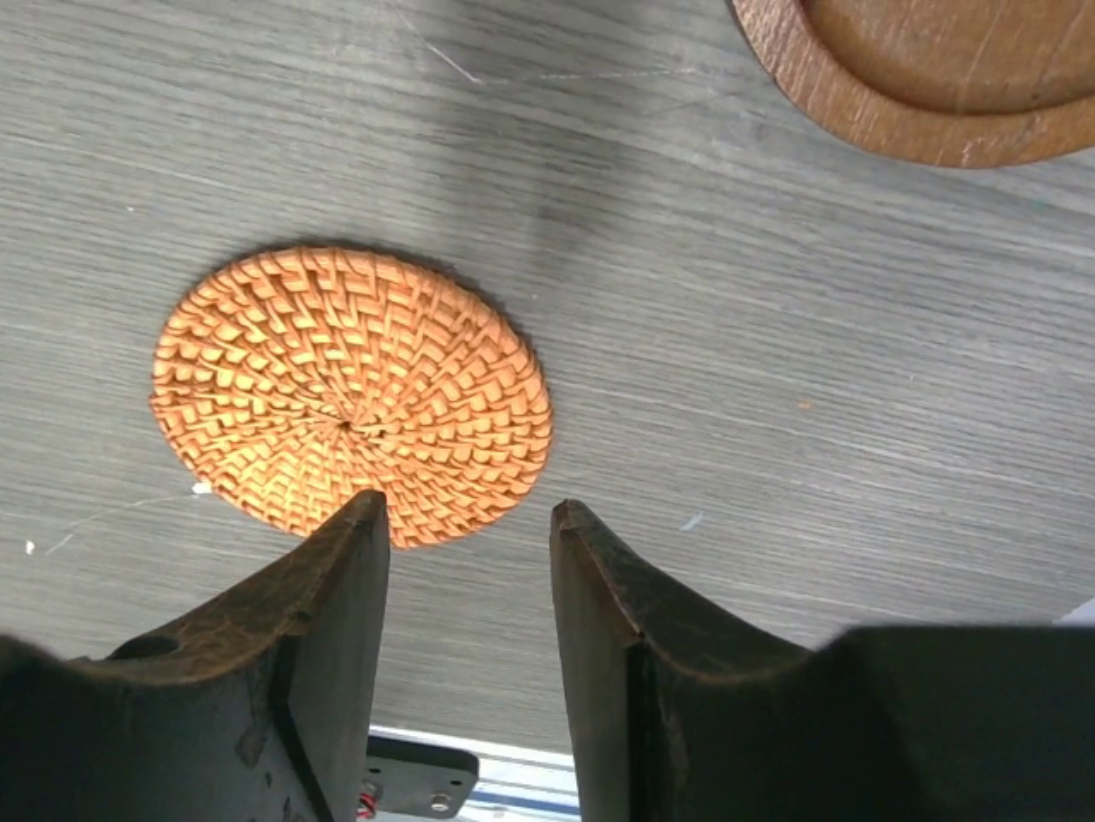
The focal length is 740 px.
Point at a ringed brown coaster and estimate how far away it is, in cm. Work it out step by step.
Position in the image: (348, 381)
Edges: (155, 371), (549, 420)
Span in the image = √((549 - 155)² + (420 - 371)²) = 397 px
Real span ≈ 10.2 cm
Depth = focal length · real span / span in the image = 740 · 10.2 / 397 = 19.0 cm
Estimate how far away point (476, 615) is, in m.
0.273
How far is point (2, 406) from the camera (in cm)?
20.9
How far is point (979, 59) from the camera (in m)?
0.125
